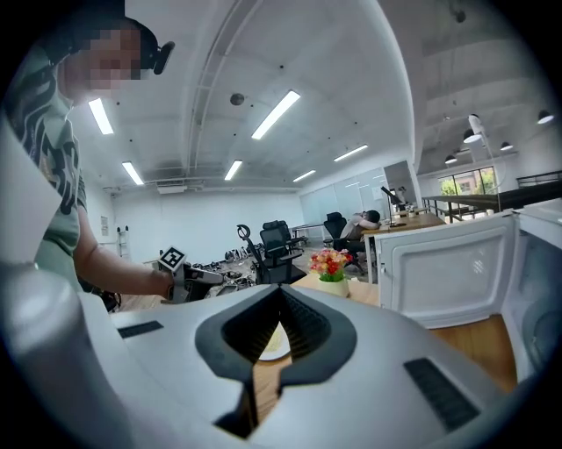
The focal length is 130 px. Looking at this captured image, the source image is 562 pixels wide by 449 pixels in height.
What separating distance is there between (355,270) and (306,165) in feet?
17.281

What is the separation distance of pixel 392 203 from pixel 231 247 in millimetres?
5047

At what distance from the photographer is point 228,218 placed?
5033 millimetres

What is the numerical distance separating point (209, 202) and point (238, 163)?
2.374m

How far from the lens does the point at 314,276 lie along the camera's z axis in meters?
0.700

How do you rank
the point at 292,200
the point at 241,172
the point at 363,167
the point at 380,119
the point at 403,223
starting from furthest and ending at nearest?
the point at 292,200
the point at 241,172
the point at 363,167
the point at 380,119
the point at 403,223

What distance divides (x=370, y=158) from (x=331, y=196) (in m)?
2.182

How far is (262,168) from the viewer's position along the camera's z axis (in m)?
5.550

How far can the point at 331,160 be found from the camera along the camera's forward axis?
17.070 feet

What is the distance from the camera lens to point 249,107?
7.507 feet

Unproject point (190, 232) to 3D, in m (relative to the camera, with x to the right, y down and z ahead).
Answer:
(-3.325, 0.365, 4.294)

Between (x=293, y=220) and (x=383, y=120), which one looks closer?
(x=383, y=120)

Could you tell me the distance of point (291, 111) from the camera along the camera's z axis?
266.7 centimetres

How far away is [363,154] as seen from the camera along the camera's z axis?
4.194m

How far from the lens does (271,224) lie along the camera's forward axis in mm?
2779

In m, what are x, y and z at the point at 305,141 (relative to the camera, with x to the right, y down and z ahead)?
(0.783, -2.783, 4.102)

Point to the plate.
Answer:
(273, 345)

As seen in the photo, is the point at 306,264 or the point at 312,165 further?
the point at 312,165
